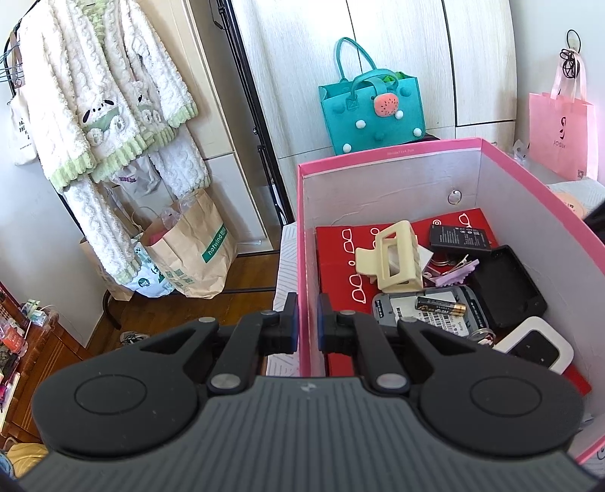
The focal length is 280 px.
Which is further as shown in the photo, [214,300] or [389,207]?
[214,300]

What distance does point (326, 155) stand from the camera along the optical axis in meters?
1.03

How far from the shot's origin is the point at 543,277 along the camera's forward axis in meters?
0.19

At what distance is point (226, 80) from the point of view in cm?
103.0

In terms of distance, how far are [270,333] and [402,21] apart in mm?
1050

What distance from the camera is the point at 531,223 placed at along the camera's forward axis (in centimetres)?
19.5

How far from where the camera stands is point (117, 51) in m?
0.58

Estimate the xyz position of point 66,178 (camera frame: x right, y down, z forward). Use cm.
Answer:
(-57.0, -13.2, 47.9)

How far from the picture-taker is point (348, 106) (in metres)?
0.73

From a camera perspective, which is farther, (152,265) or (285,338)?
(152,265)

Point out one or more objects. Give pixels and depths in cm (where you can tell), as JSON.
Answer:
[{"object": "teal felt handbag", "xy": [373, 110], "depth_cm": 74.9}, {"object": "dark wooden cabinet", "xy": [23, 356]}, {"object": "pale wood-grain wardrobe", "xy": [397, 57], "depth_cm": 80.8}, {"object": "pink box", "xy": [390, 157], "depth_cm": 27.3}, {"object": "black clothes rack", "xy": [253, 101], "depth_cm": 90.0}, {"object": "brown wooden floor", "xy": [189, 307], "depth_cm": 123.2}]

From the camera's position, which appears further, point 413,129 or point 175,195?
point 175,195

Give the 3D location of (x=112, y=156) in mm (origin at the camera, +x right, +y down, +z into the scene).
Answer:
(-527, -210, 615)

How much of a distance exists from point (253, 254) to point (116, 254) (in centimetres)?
79.3

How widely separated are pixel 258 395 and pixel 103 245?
832 millimetres

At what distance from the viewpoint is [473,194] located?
29.5cm

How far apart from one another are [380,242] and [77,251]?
4.746 ft

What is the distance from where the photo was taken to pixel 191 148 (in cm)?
103.2
